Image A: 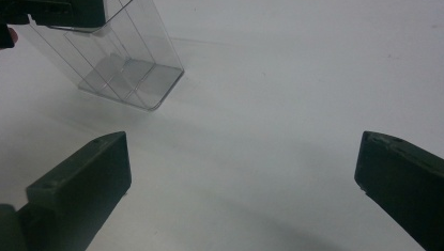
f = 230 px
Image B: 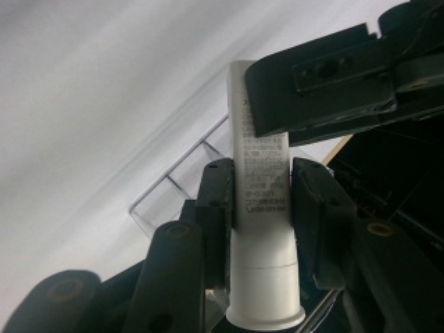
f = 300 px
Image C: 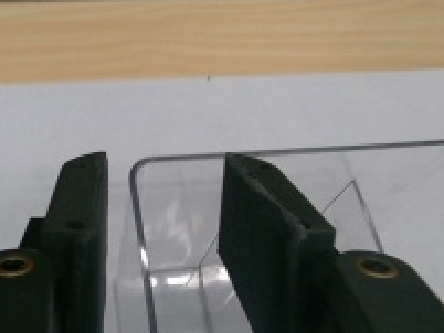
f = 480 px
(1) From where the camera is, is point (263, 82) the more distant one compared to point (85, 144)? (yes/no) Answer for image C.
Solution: yes
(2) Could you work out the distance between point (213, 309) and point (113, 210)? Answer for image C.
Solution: The 3D distance between point (213, 309) and point (113, 210) comes to 71 mm.
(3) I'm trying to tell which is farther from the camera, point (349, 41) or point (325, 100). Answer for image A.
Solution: Between point (349, 41) and point (325, 100), the greater distance from the camera belongs to point (349, 41).
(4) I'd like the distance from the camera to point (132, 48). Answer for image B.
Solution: The distance between the lens and point (132, 48) is 169 mm.
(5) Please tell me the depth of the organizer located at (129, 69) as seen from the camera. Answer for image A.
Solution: The estimated depth of the organizer located at (129, 69) from the camera is 186 mm.
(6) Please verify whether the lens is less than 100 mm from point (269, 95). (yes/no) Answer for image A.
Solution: no
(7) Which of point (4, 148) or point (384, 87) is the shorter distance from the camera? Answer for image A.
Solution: Comparing point (4, 148) with point (384, 87), the nearer to the camera is point (384, 87).
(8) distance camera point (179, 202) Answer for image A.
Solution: The z-distance from the camera to point (179, 202) is 159 mm.
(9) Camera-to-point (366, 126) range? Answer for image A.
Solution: Point (366, 126) sits 159 mm from the camera.
